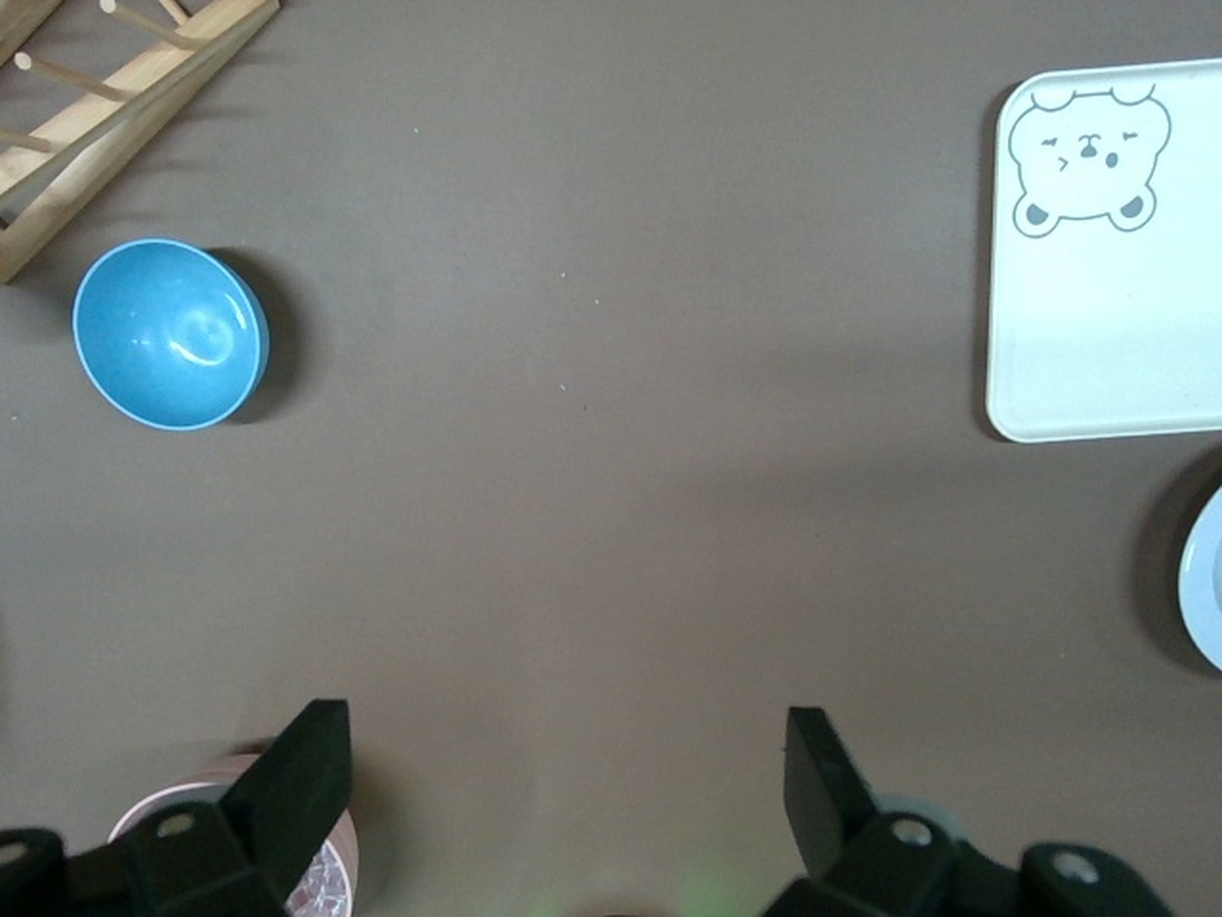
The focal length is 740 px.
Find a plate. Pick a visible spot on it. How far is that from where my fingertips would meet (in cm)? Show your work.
Where the fingertips would meet: at (571, 746), depth ~ 16.4 cm
Plate: at (1104, 310), depth ~ 56.5 cm
Forward = object depth - fingertip depth = 56.5 - 16.4 = 40.1 cm
Right of the fingertips ~ 38.5 cm
Down from the fingertips ~ -18.2 cm
Distance = sqrt(forward**2 + right**2 + down**2) = sqrt(40.1**2 + 38.5**2 + (-18.2)**2) = 58.5 cm
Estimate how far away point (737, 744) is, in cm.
64.7
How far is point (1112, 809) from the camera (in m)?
0.657
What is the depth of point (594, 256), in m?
0.561
